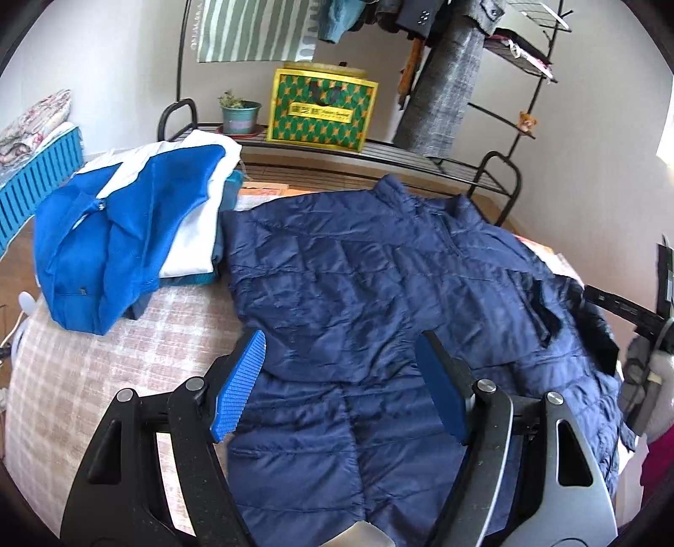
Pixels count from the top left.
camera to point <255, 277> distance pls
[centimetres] 25.8
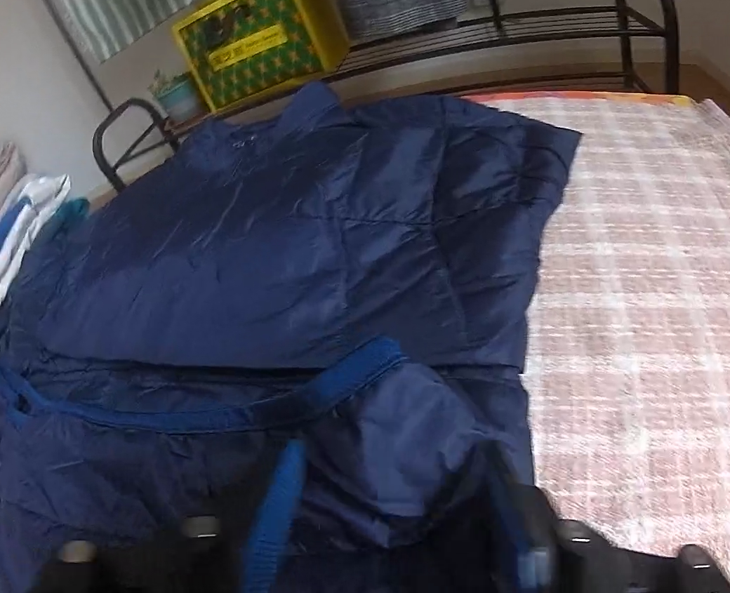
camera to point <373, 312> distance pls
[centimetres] 20.3
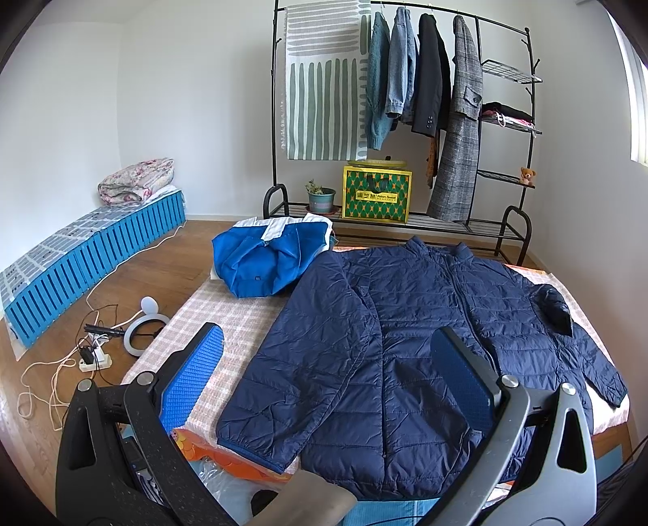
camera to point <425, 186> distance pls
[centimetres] 143.9
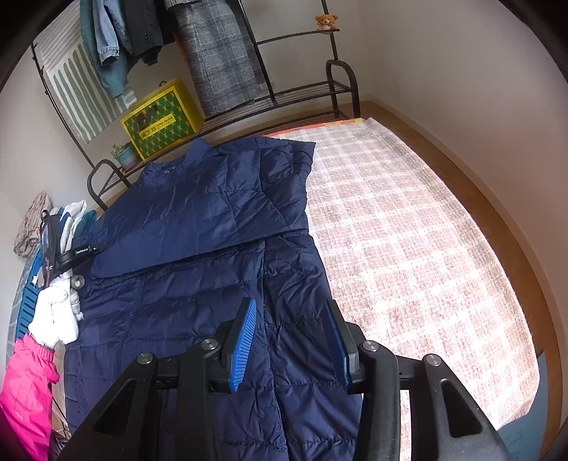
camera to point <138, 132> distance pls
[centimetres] 74.6
